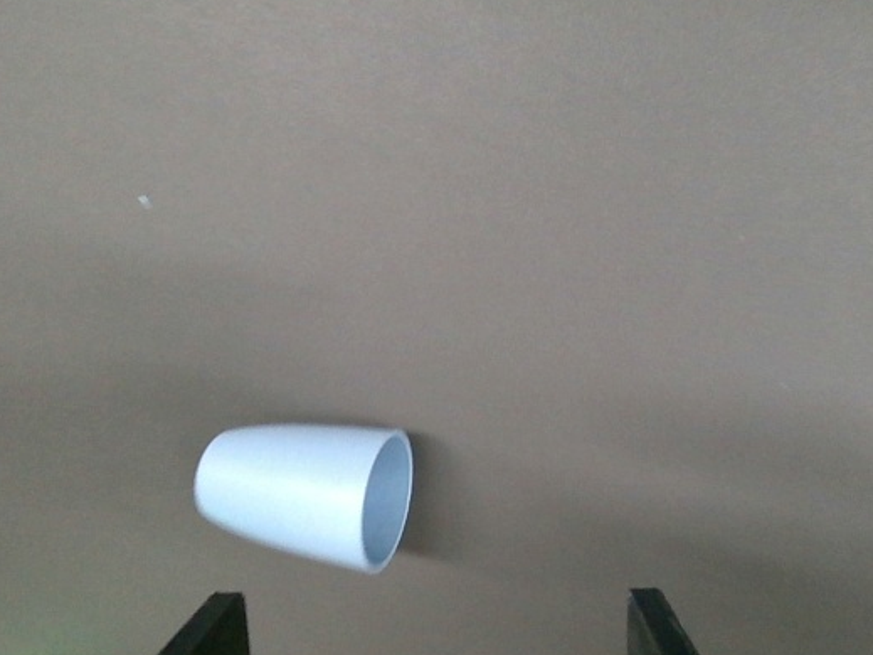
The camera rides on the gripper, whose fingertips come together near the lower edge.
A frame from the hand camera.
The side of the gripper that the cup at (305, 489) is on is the left.
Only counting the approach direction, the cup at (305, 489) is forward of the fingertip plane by 17.8 cm.
